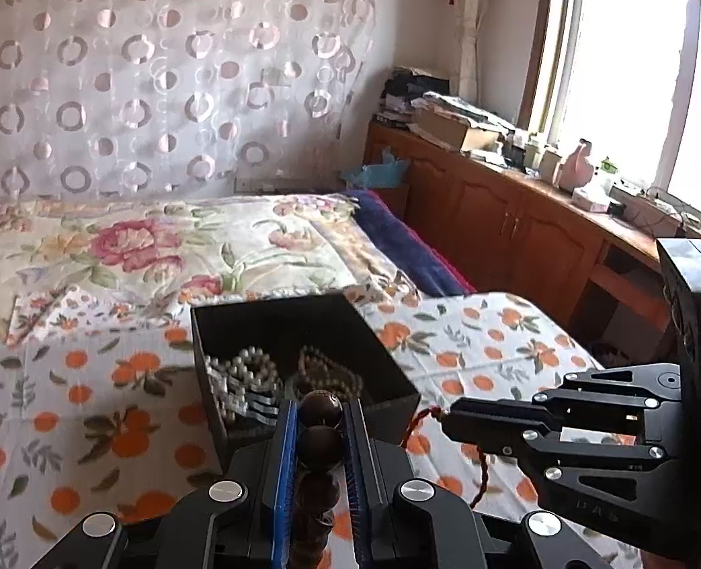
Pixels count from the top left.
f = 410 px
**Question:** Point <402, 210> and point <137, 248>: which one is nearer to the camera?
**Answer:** point <137, 248>

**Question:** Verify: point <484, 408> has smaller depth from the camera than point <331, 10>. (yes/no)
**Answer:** yes

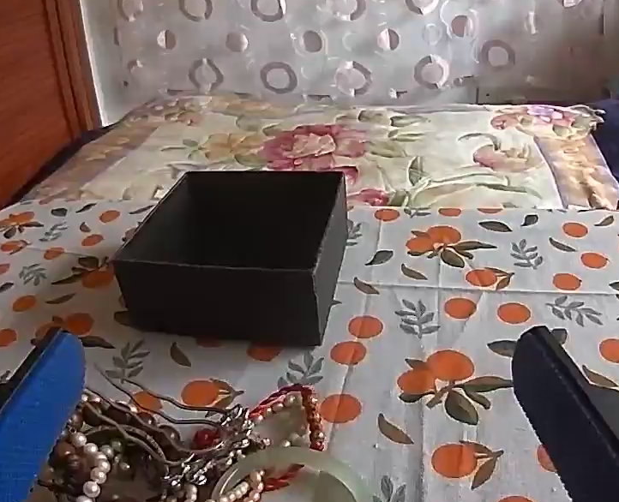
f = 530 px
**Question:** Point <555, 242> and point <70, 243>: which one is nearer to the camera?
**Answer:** point <555, 242>

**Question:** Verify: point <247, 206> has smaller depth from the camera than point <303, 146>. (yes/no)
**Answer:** yes

